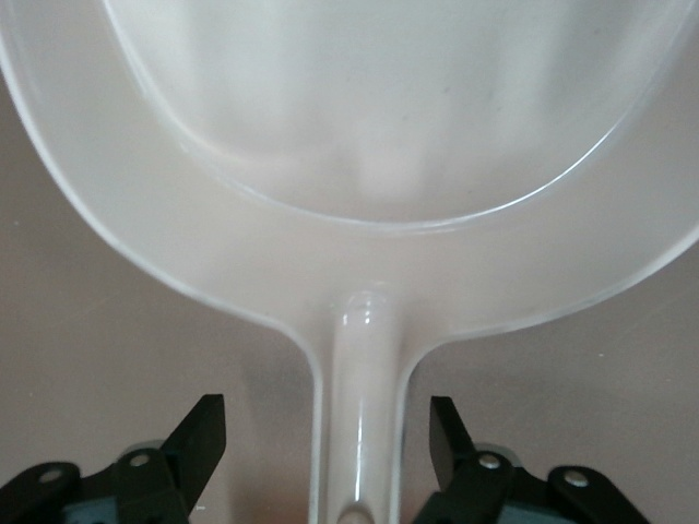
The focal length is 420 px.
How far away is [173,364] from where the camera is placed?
225 mm

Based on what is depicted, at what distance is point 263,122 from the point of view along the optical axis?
6.16 inches

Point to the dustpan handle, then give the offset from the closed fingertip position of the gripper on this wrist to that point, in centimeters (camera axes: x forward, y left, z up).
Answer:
(355,426), offset (-3.5, -1.1, 1.4)

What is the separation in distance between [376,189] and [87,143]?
98 mm

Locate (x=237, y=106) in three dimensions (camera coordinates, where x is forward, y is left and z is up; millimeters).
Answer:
(154, 42, 59)

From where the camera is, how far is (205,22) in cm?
14.2

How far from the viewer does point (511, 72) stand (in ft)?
0.476

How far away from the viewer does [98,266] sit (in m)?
0.204

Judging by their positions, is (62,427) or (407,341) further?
(62,427)

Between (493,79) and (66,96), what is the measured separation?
0.443 ft

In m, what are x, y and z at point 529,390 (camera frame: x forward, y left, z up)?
(0.208, -0.087, -0.061)

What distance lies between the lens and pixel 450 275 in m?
0.146

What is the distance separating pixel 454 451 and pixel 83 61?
0.159 metres

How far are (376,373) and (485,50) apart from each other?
0.113 m

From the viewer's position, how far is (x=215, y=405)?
5.75 inches

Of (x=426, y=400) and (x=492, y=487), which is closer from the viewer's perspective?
(x=492, y=487)

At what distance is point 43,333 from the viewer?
226mm

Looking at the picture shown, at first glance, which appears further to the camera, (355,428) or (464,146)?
(464,146)
